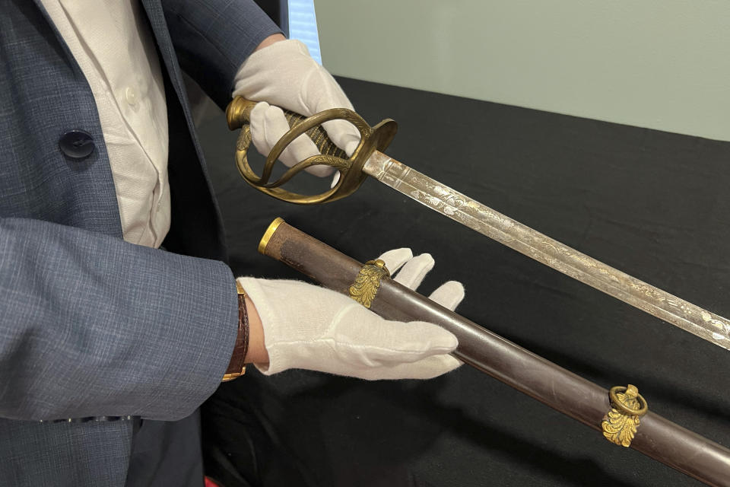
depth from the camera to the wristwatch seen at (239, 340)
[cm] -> around 57.6 centimeters
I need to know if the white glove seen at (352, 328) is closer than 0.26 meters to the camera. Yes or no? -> no
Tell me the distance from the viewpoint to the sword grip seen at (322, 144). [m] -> around 0.836 meters
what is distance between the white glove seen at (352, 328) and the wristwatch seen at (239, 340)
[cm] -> around 8.6 centimeters
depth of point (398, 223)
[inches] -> around 39.3 inches
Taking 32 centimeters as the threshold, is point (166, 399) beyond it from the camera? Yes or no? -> yes
